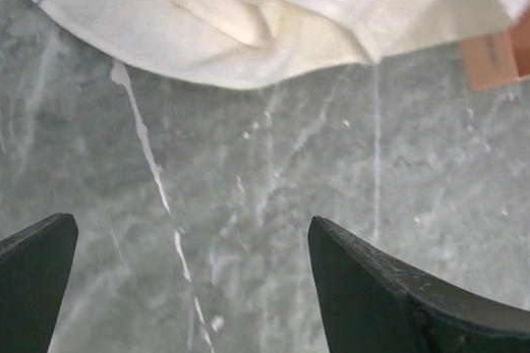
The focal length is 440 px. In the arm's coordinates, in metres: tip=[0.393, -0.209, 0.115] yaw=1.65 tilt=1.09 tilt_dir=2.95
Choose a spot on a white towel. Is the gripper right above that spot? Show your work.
White towel: pixel (235, 8)
Spot straight below the gripper: (108, 229)
Error right in the picture ~ 0.067 m
Error up in the picture ~ 0.137 m
Picture right, in the arm's axes = (cos(yaw), sin(yaw)) = (cos(1.65), sin(1.65)) = (-0.079, 0.997)
Picture up, in the arm's axes = (-sin(yaw), cos(yaw)) = (-0.997, -0.079)
Move = error right * picture right + error up * picture up = 0.067 * (-0.079, 0.997) + 0.137 * (-0.997, -0.079) = (-0.142, 0.056) m
New position = tip + move = (0.393, -0.209) + (-0.142, 0.056) = (0.251, -0.153) m
Distance to move = sqrt((-0.142)**2 + 0.056**2) = 0.153 m
Lined up (within 0.02 m)? 0.153 >= 0.02, so no
